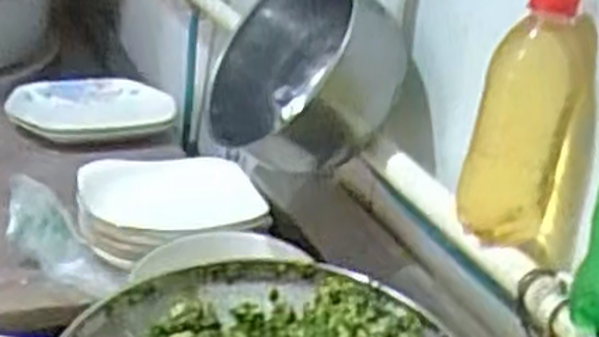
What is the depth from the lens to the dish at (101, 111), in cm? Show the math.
Opposite edges: (5, 116), (176, 104)
Real size across the line of sight ~ 23.4 cm
Apparent size = sqrt((176 - 5)**2 + (116 - 104)**2) = 171 px
Focal length ~ 950 px
Distance from the camera = focal length * real size / apparent size = 950 * 23.4 / 171 = 130.0 cm
